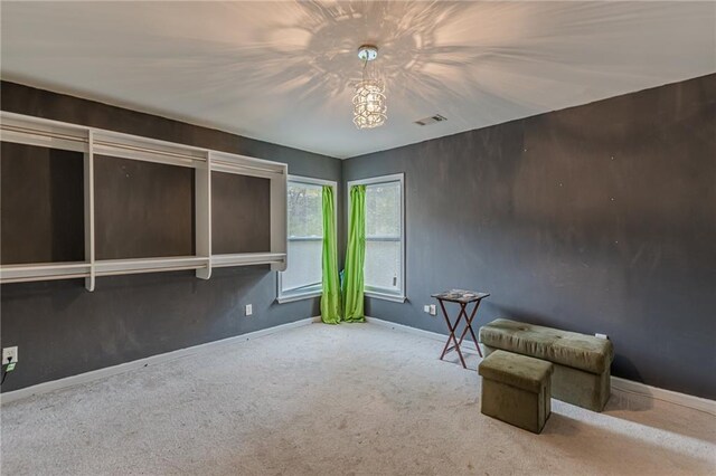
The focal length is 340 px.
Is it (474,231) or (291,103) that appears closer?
(291,103)

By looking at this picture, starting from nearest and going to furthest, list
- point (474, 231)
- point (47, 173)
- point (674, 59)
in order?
point (674, 59) → point (47, 173) → point (474, 231)

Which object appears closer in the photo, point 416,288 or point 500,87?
point 500,87

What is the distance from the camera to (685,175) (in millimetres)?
2650

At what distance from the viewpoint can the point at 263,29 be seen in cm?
198

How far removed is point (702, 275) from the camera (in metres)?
2.59

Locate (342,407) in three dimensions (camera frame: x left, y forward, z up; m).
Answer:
(0.12, 2.65, -1.30)

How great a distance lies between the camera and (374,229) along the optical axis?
16.5 ft

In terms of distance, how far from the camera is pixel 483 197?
3.84 m

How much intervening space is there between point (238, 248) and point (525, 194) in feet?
10.8

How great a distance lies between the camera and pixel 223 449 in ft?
7.04

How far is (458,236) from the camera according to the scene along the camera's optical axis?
4062mm

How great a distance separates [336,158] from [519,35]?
348 centimetres

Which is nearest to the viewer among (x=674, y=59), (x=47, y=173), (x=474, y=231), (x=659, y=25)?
(x=659, y=25)

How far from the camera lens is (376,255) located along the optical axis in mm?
5020

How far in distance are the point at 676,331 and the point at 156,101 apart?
15.6 ft

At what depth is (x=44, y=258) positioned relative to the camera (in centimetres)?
286

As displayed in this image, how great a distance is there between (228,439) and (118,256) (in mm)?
2112

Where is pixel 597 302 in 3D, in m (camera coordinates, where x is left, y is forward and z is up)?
(-2.13, 3.06, -0.57)

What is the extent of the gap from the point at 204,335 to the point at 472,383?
2.87m

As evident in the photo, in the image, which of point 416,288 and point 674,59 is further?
point 416,288

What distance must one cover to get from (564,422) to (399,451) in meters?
1.24

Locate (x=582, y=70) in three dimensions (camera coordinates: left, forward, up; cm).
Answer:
(-162, 250, 121)
